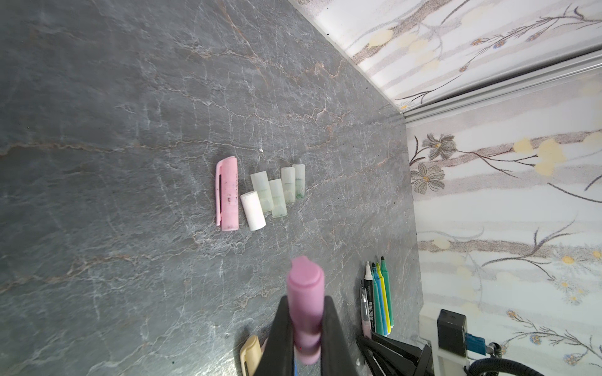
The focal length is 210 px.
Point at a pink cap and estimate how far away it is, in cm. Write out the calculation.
Pixel: (228, 195)
Edges: (225, 158), (227, 230)
Apparent size = sqrt((227 - 225)^2 + (230 - 158)^2) = 72 px
Actual size ≈ 5.5 cm
Depth = focal length * actual size / apparent size = 210 * 5.5 / 72 = 16.0 cm
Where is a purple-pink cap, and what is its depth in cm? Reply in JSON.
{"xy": [306, 283], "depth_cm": 6.5}
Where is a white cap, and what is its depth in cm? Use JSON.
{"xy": [253, 211], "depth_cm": 18.5}
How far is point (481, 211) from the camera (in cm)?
62.5
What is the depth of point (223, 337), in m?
0.166
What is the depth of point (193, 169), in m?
0.162
